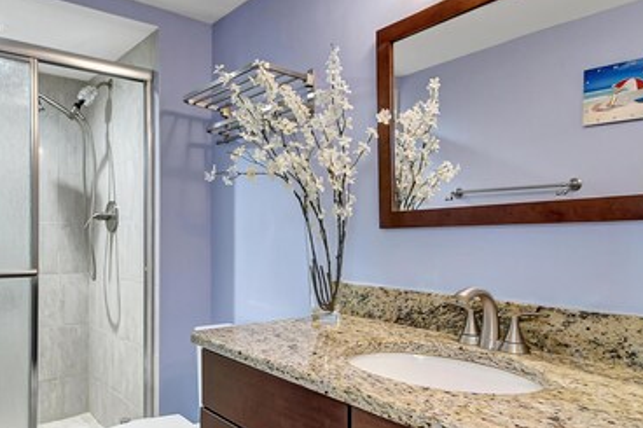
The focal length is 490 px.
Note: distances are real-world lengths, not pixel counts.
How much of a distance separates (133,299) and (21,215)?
0.74 metres

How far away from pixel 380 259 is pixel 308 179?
36 centimetres

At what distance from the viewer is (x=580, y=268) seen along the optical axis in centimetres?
118

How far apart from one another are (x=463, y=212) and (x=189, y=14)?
1.76 meters

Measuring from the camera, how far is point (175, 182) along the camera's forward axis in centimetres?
235

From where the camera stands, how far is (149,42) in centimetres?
240

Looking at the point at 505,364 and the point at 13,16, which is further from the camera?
the point at 13,16

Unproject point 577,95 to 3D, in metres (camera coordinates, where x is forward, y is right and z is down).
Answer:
(1.19, 0.59, -0.28)

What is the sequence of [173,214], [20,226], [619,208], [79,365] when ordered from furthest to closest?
[79,365] > [173,214] > [20,226] > [619,208]

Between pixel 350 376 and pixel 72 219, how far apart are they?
2.64 meters

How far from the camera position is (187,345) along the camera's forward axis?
239cm

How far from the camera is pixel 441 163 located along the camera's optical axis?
1.47 meters

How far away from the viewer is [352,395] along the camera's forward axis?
0.90 meters

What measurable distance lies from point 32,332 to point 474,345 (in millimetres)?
1783

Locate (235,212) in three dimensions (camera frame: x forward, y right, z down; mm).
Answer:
(2301, -419, -10)

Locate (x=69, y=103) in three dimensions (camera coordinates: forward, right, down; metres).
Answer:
(2.92, -1.60, -0.69)

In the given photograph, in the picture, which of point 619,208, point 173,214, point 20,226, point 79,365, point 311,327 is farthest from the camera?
point 79,365

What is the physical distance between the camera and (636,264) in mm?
1103

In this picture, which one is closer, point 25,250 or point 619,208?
point 619,208

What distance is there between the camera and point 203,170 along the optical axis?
2437 mm

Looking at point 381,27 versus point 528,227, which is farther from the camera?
point 381,27

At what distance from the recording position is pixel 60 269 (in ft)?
9.76

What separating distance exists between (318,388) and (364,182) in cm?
86
